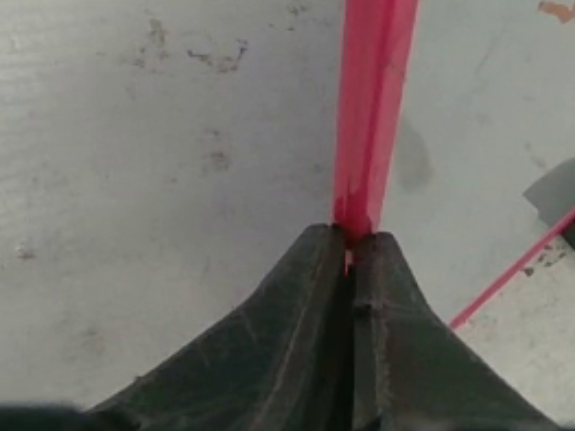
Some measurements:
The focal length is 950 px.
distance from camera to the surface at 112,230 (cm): 28.9
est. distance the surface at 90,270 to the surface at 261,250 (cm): 5.3
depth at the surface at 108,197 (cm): 28.8
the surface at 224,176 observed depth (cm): 30.0
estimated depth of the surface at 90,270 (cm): 28.7
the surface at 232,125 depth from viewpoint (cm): 30.1
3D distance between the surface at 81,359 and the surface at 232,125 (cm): 8.3
